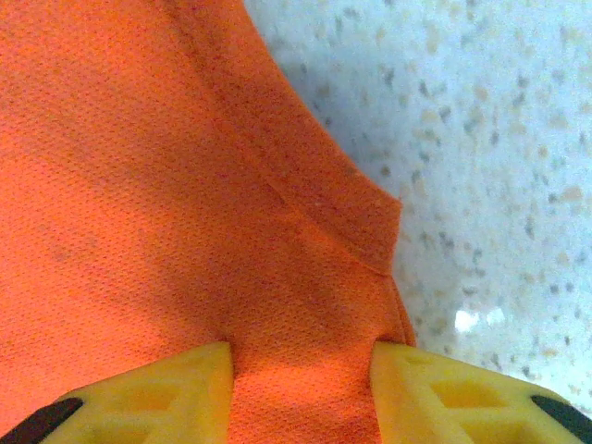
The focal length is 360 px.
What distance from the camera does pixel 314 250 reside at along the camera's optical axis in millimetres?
83

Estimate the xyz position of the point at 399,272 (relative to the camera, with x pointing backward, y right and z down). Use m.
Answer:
(-0.085, 0.024, 0.011)

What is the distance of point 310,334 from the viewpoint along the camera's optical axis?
8.8cm

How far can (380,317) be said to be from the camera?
0.284ft

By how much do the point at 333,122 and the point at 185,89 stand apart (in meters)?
0.03

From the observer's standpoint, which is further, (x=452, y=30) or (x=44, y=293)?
(x=44, y=293)

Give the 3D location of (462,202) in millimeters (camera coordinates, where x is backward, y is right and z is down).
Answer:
(-79, 36, -5)

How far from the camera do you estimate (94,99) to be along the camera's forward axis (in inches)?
3.05

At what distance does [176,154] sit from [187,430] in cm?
5.5

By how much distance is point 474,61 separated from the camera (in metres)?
0.07

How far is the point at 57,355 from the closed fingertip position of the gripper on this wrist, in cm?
6.5

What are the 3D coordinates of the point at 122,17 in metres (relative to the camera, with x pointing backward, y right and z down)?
(-0.073, -0.036, -0.042)

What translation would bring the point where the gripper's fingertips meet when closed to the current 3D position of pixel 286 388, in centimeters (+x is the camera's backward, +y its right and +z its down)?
(0.0, -0.4, 0.7)

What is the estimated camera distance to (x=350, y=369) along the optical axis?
0.299 feet

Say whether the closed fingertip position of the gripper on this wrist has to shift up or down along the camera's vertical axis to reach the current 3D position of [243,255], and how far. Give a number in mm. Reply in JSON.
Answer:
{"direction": "up", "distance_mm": 28}

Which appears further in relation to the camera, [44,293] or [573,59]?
[44,293]

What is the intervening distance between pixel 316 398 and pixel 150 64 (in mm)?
88

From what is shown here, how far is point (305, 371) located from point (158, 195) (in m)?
0.06

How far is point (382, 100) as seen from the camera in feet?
0.24

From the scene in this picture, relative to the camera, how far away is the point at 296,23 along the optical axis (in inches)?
2.82

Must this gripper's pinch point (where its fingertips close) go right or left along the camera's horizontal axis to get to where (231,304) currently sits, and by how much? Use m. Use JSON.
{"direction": "left", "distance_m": 0.017}

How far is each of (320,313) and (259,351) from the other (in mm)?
19

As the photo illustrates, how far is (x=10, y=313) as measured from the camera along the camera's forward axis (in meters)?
0.09
